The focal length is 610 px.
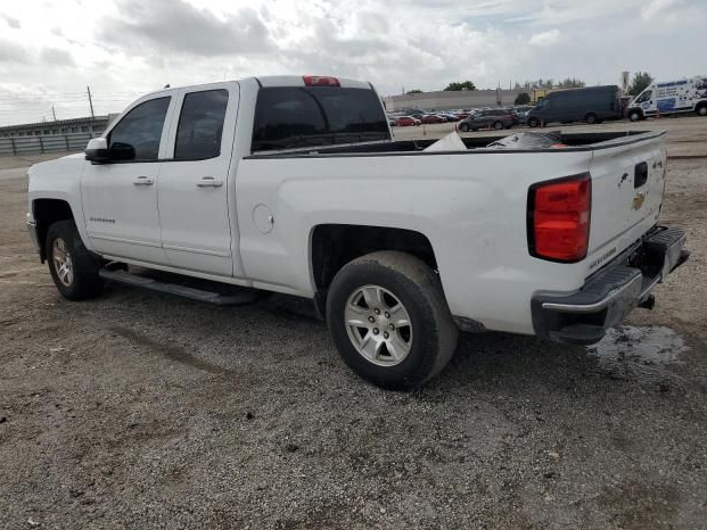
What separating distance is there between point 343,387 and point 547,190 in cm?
178

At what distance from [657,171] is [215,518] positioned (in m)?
3.22

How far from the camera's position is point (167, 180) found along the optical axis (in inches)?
178

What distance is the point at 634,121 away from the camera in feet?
108

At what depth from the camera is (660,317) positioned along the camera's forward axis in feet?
15.3

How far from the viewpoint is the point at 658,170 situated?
12.6 feet

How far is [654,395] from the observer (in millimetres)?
3480

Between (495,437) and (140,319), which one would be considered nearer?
(495,437)

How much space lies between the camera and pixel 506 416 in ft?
11.0

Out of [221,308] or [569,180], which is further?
[221,308]

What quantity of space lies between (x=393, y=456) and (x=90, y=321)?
11.4 ft

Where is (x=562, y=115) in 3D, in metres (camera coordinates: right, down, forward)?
(11.45, -8.19, 33.48)

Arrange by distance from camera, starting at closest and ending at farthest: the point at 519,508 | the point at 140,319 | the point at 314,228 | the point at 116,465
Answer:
the point at 519,508, the point at 116,465, the point at 314,228, the point at 140,319

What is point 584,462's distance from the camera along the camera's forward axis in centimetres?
290

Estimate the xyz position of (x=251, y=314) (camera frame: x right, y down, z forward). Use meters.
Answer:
(-0.89, 0.43, 5.32)

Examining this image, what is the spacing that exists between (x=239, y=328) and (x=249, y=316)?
11.1 inches

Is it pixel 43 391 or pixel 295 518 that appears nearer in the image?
pixel 295 518

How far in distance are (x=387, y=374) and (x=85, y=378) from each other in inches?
83.3

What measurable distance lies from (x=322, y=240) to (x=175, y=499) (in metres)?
1.73

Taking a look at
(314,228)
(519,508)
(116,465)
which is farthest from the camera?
(314,228)

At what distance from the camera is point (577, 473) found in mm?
2817

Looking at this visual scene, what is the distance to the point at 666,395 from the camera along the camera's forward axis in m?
3.47

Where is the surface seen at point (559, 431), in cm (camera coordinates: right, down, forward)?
(107, 87, 318)
